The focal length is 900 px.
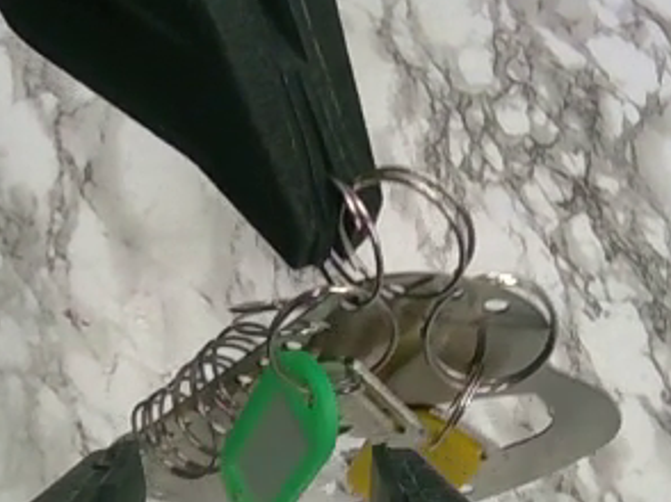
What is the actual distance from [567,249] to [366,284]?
15.57 inches

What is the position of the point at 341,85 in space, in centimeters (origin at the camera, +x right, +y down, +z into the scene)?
(0.1, -2.6, 14.6)

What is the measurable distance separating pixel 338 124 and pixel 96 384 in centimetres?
32.0

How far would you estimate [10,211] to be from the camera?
18.53 inches

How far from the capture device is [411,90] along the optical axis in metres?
0.56

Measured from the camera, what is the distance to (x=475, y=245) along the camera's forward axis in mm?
508

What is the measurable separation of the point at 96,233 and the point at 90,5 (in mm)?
321

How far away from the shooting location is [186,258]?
18.74 inches

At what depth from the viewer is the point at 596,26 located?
2.039 ft

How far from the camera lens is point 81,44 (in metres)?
0.17

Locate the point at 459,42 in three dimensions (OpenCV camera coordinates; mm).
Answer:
(78, -131, 591)

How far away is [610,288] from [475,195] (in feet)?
0.31

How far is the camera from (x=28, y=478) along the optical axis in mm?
403

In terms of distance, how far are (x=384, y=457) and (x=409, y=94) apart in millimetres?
445

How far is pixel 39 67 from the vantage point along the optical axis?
0.52 metres

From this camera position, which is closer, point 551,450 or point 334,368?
point 334,368

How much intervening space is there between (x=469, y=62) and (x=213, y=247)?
0.702ft

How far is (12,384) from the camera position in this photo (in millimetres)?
424

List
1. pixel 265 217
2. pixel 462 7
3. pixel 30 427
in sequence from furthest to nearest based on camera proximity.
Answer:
1. pixel 462 7
2. pixel 30 427
3. pixel 265 217

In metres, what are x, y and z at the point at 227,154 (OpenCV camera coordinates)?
(-0.018, -0.016, 0.151)

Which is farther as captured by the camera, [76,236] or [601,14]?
[601,14]

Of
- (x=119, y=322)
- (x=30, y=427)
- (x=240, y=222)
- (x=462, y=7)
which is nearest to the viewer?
(x=30, y=427)

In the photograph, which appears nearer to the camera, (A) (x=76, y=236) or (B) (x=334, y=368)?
(B) (x=334, y=368)
